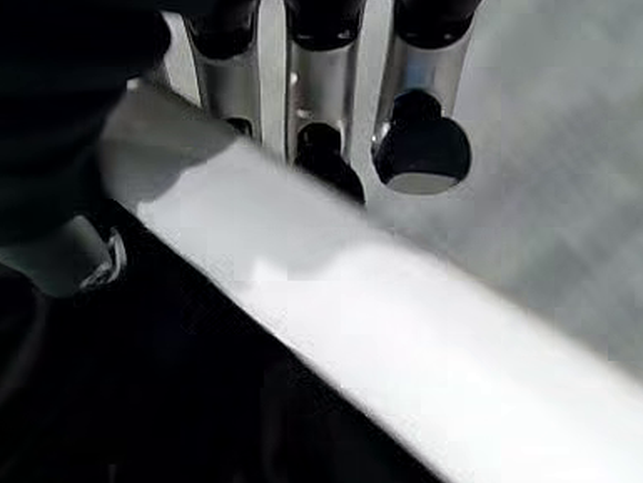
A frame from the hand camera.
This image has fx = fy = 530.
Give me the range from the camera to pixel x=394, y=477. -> It's roughly 9.4 cm from the lens.
